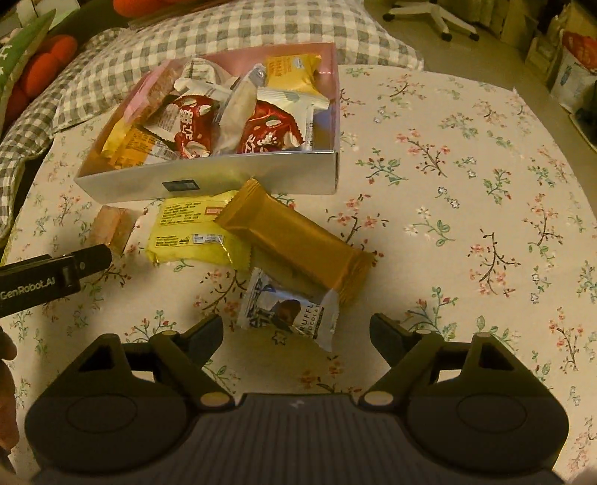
Query: At which pixel can you see the gold-brown bar, and how far away, in m?
Result: (294, 243), 0.173 m
Query: distance the spot at (419, 153) and the spot at (416, 208)
Result: I'd say 0.063 m.
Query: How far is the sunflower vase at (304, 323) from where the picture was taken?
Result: I'd need a view that shows the sunflower vase, and this one doesn't.
